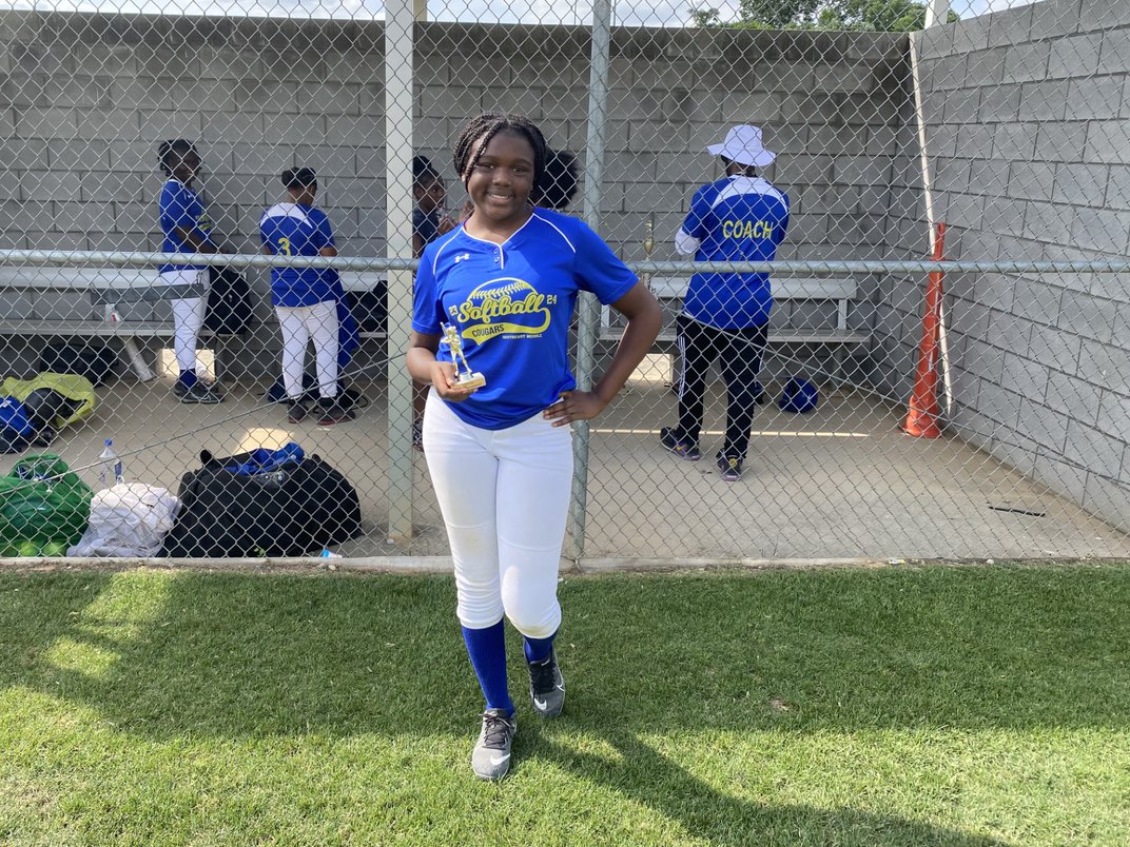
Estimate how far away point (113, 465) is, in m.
5.014
